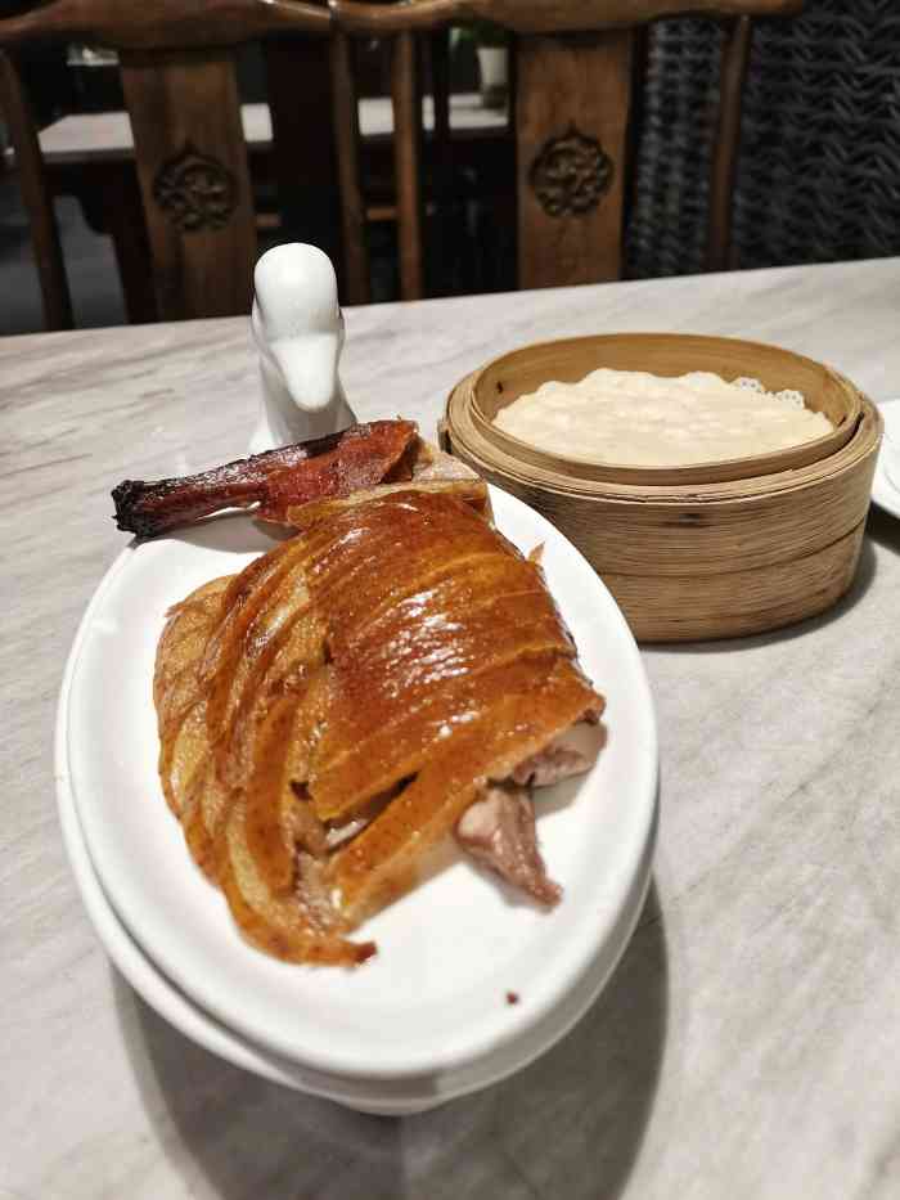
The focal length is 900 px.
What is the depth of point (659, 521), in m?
0.395
